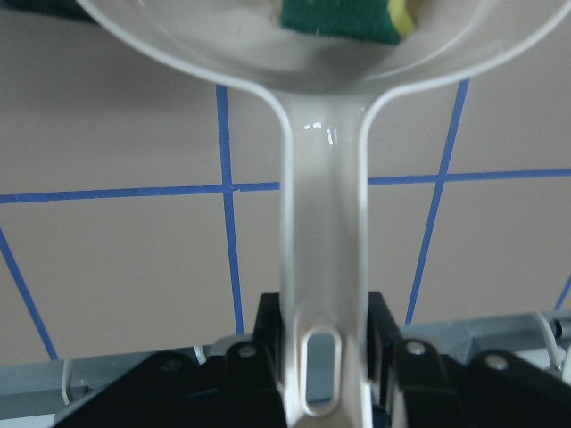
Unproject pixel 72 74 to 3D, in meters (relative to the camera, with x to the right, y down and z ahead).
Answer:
(-0.187, -0.117, 0.352)

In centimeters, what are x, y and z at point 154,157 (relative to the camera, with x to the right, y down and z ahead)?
(-13.3, -5.3, 40.2)

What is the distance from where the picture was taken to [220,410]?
81mm

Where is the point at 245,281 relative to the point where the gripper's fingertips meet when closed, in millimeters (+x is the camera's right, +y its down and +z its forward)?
(-68, 43, 338)

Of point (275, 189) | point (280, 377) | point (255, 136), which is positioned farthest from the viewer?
point (275, 189)

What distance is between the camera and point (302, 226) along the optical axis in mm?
148

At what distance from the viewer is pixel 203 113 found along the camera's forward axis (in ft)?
1.27

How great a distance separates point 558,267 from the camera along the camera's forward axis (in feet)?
1.84

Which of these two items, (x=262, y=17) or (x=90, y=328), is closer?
(x=262, y=17)

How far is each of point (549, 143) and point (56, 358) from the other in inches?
24.94

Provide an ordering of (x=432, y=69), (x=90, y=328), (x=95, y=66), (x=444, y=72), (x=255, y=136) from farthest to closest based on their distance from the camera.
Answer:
(x=90, y=328)
(x=255, y=136)
(x=95, y=66)
(x=432, y=69)
(x=444, y=72)

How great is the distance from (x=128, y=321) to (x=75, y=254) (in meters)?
0.11

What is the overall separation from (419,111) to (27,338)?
515 millimetres

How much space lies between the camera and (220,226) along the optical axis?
453 millimetres

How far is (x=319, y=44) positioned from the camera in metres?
0.20

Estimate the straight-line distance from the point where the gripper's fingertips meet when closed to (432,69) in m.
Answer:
0.12

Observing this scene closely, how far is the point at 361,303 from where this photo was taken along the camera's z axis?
0.14 meters

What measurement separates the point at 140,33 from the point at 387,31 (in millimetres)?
116

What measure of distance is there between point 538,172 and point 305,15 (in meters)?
0.39

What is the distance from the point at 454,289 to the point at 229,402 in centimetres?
52.8

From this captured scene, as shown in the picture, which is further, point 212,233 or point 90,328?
point 90,328

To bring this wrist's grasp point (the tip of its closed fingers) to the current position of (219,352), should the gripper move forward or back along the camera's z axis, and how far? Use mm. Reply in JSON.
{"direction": "back", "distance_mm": 49}

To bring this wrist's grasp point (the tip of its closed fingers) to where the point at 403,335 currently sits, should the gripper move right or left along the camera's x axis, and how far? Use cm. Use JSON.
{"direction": "right", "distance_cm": 2.1}

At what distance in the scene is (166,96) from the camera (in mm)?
373

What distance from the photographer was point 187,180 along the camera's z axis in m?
0.42

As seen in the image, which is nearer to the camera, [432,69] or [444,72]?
[444,72]

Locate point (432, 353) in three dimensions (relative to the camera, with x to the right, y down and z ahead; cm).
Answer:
(3.6, 3.6, 10.7)
